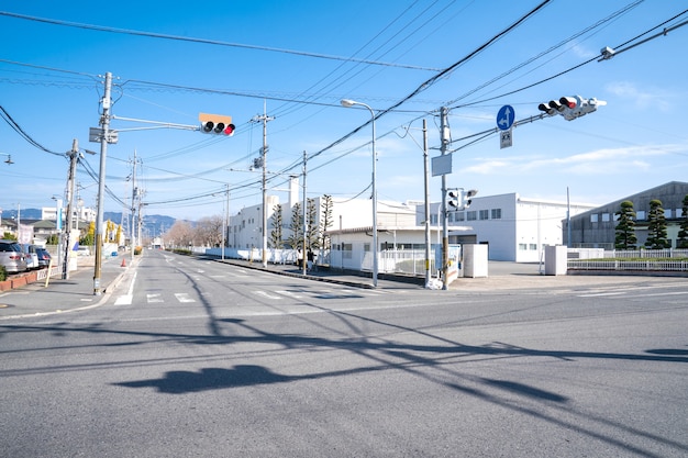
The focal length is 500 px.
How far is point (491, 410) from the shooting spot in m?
5.47

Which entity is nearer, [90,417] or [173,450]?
[173,450]

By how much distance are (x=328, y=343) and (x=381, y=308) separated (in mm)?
6284

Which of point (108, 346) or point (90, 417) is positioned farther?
point (108, 346)

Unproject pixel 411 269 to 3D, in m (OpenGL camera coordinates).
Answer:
(3.81, -2.29, -28.22)

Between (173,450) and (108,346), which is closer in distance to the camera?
(173,450)

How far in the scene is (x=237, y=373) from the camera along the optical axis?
6.98 meters

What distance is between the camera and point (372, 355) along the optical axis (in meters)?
8.30

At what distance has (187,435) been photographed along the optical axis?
4.68m

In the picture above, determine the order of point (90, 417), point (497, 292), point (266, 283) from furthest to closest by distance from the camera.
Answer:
point (266, 283) → point (497, 292) → point (90, 417)

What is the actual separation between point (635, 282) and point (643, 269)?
638 centimetres

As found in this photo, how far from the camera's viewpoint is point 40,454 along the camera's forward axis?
4258 millimetres

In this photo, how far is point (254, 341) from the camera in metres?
9.54

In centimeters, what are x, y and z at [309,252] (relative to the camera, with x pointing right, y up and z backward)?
(-277, -185, -4003)

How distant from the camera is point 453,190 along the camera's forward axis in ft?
74.9

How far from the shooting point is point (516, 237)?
61344 mm

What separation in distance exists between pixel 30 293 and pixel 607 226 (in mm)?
57084

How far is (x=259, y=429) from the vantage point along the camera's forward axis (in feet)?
15.9

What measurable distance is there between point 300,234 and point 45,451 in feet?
195

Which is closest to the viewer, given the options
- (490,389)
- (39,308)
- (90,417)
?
(90,417)

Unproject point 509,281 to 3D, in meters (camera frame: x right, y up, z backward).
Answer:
(9.06, -2.89, -27.38)

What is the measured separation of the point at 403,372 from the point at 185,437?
3.40 metres

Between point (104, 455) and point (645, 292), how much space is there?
21.6m
